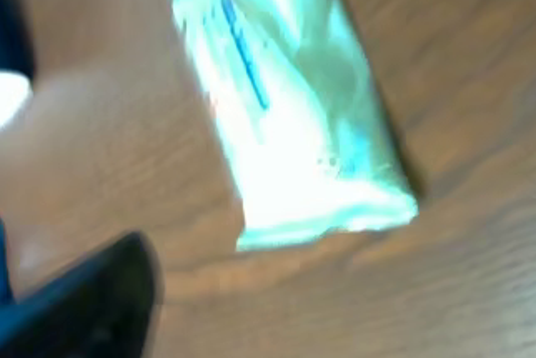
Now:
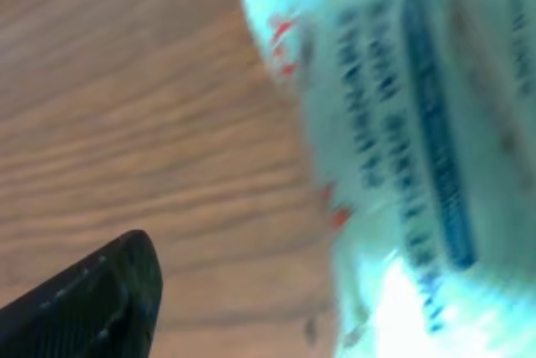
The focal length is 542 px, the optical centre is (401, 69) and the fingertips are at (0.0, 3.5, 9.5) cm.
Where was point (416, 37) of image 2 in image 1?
[227, 5]
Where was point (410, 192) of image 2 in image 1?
[238, 80]
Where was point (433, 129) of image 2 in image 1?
[241, 46]
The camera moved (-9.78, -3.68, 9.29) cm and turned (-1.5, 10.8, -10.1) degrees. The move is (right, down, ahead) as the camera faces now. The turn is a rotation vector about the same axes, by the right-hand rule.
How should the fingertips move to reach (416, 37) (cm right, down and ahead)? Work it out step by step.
Match in image 1: (227, 5)
Lens distortion: small
Without the rotation = (227, 5) rotated by (1.5, -10.8, 10.1) degrees = (122, -57)
Parallax in x = 122 - 416 = -294 px
Pixels from centre = 122 - 401 = -279 px
Depth = (focal length * move right - pixels from centre * move ahead) / parallax = (542 * (-9.78) - (-279) * 9.29) / (-294) = (-5300.76 - (-2591.91)) / (-294) = -2708.85 / (-294) = 9.2 cm
Right of the camera = (x - centre x) * depth / focal length = (416 - 401) * 9.2 / 542 = 0.3 cm
Down from the camera = (y - centre y) * depth / focal length = (37 - 69) * 9.2 / 542 = -0.5 cm
From the fingertips = (right, down, depth) - fingertips = (0.3, -0.5, 9.2) - (0.0, 3.5, 9.5) = (0.3, -4.0, -0.3) cm
Would the fingertips close on that exact spot? no
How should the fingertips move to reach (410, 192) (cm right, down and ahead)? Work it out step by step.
Match in image 1: (238, 80)
Lens distortion: small
Without the rotation = (238, 80) rotated by (1.5, -10.8, 10.1) degrees = (121, 26)
Parallax in x = 121 - 410 = -289 px
Pixels from centre = 121 - 401 = -280 px
Depth = (focal length * move right - pixels from centre * move ahead) / parallax = (542 * (-9.78) - (-280) * 9.29) / (-289) = (-5300.76 - (-2601.2)) / (-289) = -2699.56 / (-289) = 9.3 cm
Right of the camera = (x - centre x) * depth / focal length = (410 - 401) * 9.3 / 542 = 0.2 cm
Down from the camera = (y - centre y) * depth / focal length = (192 - 69) * 9.3 / 542 = 2.1 cm
From the fingertips = (right, down, depth) - fingertips = (0.2, 2.1, 9.3) - (0.0, 3.5, 9.5) = (0.2, -1.4, -0.2) cm
Would the fingertips close on that exact spot? maybe
